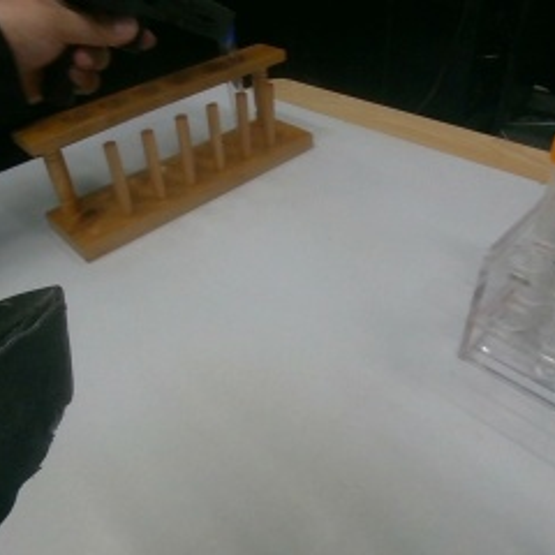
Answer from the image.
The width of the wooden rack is 10 centimeters.
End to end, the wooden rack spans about 20 centimeters.
